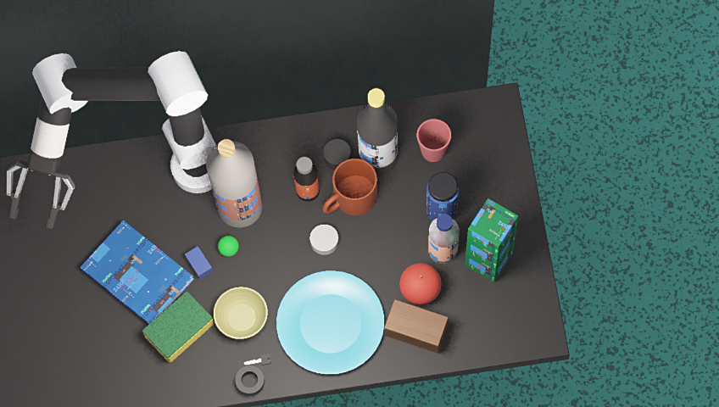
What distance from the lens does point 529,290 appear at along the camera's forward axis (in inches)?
148.34

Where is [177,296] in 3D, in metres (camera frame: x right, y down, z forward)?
(-0.350, 0.179, 3.779)

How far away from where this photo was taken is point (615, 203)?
4.76 metres

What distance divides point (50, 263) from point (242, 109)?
0.88 metres

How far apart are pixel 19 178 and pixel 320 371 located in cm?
67.1

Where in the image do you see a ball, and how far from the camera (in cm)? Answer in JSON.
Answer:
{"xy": [228, 246], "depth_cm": 377.2}

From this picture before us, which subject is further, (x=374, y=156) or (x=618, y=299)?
(x=618, y=299)

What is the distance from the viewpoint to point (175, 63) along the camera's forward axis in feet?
11.34

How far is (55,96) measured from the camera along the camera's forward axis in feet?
11.76

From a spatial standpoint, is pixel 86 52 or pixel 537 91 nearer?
pixel 86 52

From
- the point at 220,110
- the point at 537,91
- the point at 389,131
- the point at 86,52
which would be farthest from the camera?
the point at 537,91

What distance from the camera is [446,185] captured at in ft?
12.14

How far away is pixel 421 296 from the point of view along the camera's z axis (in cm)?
370.7

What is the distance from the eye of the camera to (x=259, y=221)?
382.9cm

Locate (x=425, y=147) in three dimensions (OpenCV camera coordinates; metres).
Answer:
(0.127, -0.109, 3.786)

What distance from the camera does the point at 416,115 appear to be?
3.90m

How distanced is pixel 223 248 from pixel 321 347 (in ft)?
0.89

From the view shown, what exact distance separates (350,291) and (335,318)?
0.06 m
